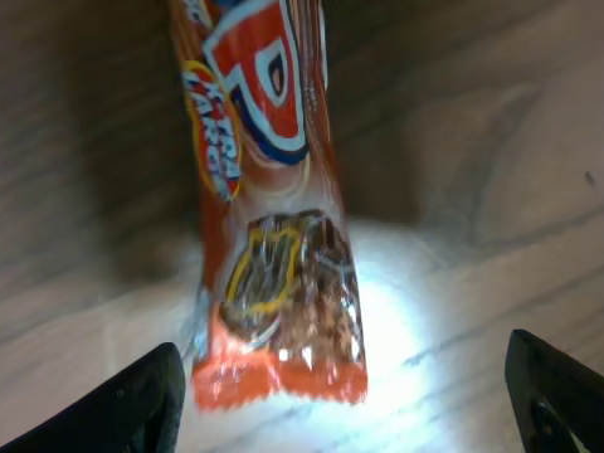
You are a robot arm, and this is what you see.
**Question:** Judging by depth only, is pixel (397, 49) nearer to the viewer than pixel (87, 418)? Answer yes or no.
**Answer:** no

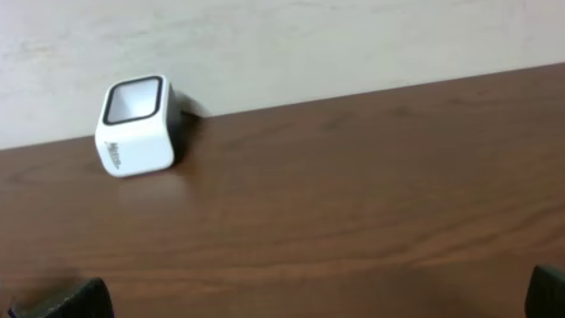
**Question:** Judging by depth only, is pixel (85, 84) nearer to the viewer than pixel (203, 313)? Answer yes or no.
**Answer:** no

